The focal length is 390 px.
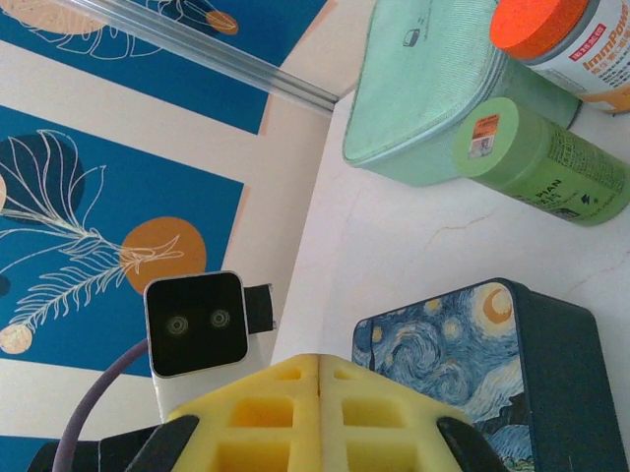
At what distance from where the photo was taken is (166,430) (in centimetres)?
6.0

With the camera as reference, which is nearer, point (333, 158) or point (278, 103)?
point (333, 158)

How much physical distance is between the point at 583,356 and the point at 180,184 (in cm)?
69.5

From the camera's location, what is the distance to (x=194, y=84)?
76.9cm

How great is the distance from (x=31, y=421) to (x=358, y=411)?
81.7 cm

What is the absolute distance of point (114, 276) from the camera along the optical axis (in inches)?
27.82

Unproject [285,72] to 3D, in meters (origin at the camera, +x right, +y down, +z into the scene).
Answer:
(-0.054, -0.340, 0.806)

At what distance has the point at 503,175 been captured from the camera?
218mm

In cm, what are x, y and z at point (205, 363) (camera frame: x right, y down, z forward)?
(-4.6, 5.6, 16.6)

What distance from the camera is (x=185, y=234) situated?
2.471ft

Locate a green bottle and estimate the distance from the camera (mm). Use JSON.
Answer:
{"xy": [541, 162], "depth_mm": 213}

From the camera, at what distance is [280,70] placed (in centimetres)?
80.5

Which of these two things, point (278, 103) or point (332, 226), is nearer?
point (332, 226)

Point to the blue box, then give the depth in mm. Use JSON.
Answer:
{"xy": [473, 364], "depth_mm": 227}

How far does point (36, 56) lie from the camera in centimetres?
67.6

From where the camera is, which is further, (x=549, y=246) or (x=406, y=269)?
(x=406, y=269)

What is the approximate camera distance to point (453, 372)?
0.784ft

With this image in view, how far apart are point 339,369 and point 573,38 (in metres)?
0.23

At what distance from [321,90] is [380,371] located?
2.232ft
